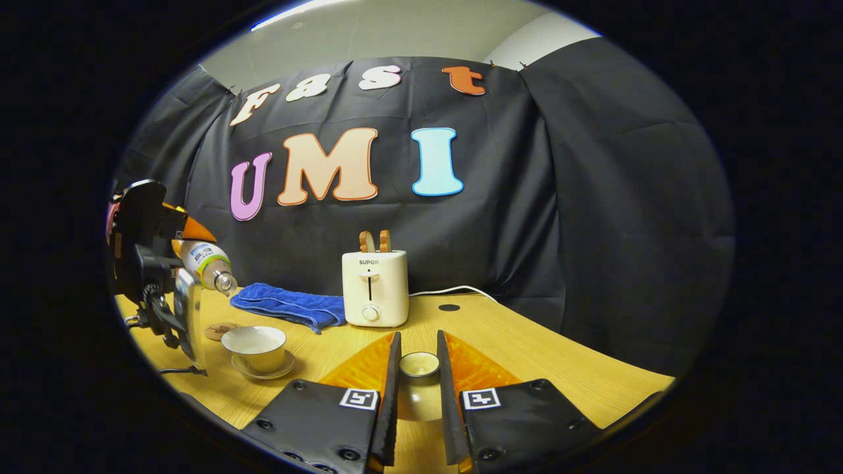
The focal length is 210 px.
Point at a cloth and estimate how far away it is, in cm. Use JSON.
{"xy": [290, 306], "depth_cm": 41.3}
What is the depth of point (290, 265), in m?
0.687
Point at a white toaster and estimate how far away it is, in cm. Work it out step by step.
Pixel: (374, 288)
Endpoints: (343, 290), (408, 288)
Apparent size = sqrt((408 - 343)^2 + (290 - 288)^2) = 65 px
Physical size: about 13.7 cm
Distance from the camera = focal length * physical size / apparent size = 210 * 13.7 / 65 = 44.3 cm
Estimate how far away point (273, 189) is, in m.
0.661
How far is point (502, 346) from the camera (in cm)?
29.3
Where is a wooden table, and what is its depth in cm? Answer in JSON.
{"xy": [527, 359], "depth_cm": 23.7}
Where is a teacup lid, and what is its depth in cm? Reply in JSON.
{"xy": [419, 388], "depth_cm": 9.5}
